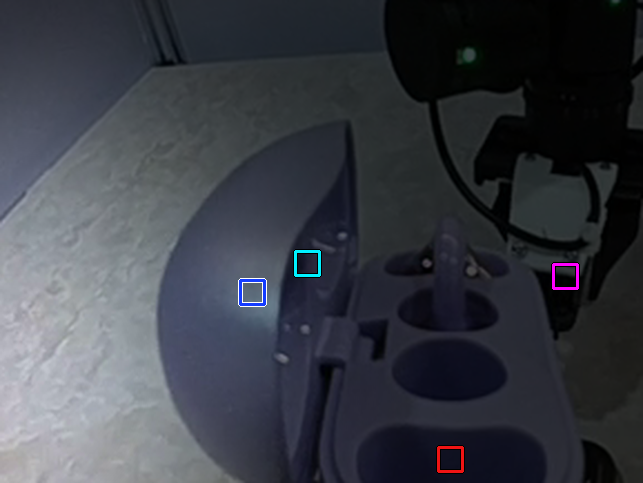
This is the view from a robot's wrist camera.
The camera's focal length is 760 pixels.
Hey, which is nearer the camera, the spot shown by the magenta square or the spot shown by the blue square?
The spot shown by the blue square
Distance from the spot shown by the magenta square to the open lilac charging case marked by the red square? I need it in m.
0.271 m
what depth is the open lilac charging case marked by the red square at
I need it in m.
0.075 m
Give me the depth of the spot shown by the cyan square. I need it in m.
0.085 m
